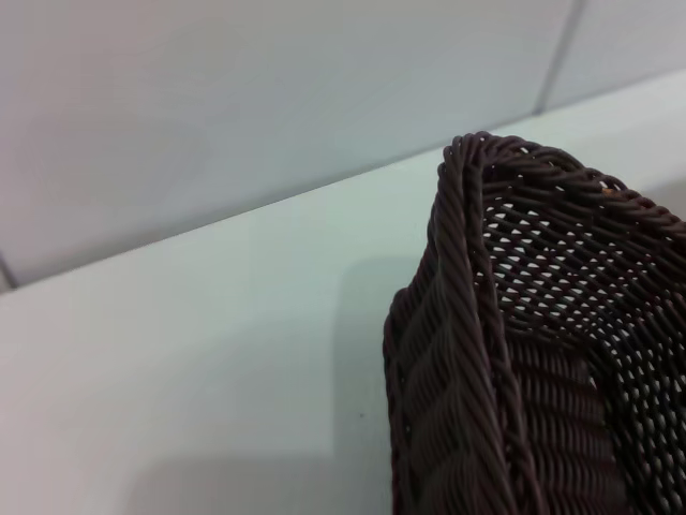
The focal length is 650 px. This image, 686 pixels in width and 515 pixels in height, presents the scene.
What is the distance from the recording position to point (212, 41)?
1.173 ft

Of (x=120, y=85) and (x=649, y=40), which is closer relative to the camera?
(x=120, y=85)

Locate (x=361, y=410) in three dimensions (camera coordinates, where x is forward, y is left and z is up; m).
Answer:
(0.370, -0.015, -0.085)

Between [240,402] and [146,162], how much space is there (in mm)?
157

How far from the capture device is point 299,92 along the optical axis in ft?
1.335

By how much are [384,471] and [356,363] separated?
66 mm

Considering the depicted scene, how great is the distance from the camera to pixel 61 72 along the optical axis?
0.334m

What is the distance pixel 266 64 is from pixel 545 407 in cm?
25.2

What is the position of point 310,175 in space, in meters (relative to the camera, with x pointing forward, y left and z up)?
(0.470, 0.018, 0.061)

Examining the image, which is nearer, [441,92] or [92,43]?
[92,43]

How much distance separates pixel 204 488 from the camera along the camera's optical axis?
341mm

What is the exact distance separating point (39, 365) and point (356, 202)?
0.230m

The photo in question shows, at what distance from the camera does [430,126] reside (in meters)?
0.480

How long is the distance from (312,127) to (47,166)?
0.163 m

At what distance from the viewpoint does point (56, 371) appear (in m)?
0.379

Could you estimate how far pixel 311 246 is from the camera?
443 millimetres

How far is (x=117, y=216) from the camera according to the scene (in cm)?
42.7

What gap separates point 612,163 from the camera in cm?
50.7

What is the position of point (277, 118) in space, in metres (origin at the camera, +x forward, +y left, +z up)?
(0.416, 0.037, 0.090)

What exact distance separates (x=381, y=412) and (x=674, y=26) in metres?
0.384

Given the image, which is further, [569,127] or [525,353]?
[569,127]
